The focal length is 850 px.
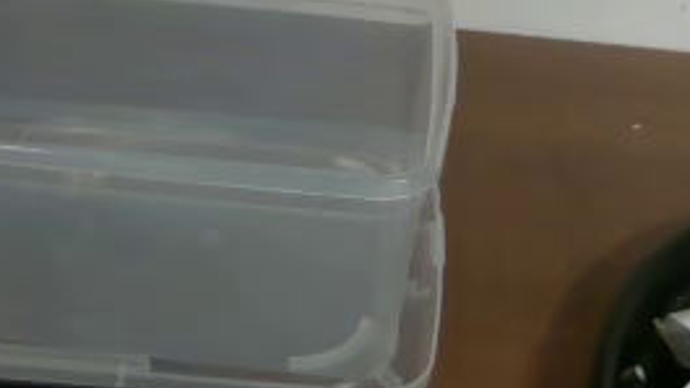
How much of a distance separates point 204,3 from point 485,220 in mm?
179

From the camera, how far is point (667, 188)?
452 millimetres

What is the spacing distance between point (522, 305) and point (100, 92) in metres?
0.255

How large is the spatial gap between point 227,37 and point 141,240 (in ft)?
0.581

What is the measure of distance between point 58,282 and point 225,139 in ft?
0.537

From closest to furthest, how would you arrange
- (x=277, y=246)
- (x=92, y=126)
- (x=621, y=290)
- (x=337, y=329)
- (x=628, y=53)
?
1. (x=277, y=246)
2. (x=337, y=329)
3. (x=621, y=290)
4. (x=92, y=126)
5. (x=628, y=53)

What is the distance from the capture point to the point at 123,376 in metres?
0.324

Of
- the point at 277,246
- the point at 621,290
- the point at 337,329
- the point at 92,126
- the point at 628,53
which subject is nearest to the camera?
the point at 277,246

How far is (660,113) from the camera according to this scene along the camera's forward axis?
52.1cm

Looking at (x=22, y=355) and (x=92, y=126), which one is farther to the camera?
(x=92, y=126)

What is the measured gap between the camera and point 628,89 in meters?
0.546

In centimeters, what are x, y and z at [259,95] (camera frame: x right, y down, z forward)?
(-4.6, -5.4, 45.9)

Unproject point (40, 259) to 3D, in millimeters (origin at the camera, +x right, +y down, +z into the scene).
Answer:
(-106, 22, 302)

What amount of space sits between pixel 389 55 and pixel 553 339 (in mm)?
163

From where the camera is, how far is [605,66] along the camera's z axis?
570 mm

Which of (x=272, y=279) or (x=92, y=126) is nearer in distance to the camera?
(x=272, y=279)

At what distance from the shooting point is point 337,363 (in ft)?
1.061

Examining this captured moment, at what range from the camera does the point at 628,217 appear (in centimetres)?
42.9

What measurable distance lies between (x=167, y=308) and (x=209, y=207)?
0.063m

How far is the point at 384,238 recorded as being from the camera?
27.2 cm

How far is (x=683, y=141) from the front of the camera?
0.492m

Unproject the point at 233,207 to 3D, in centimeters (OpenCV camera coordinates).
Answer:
(-3.5, 0.4, 26.7)

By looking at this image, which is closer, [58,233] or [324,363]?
[58,233]
